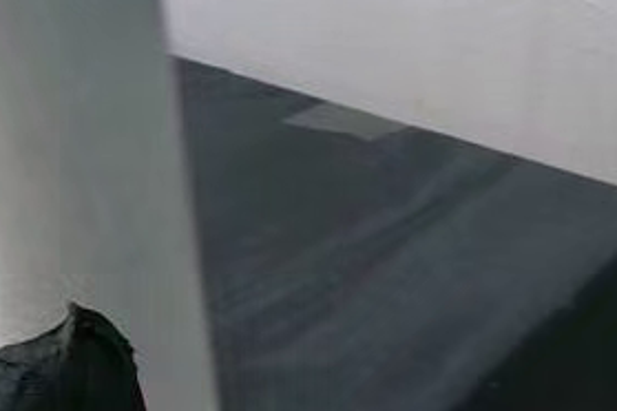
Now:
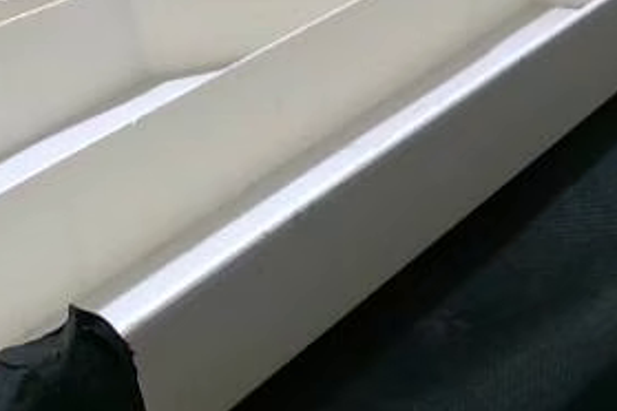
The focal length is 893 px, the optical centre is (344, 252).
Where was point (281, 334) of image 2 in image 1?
out of view
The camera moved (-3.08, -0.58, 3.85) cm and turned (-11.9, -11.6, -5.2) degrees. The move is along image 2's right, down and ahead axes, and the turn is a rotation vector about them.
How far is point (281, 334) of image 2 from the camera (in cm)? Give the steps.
Match in image 1: out of view, so can't triangulate
Depth: about 15.9 cm
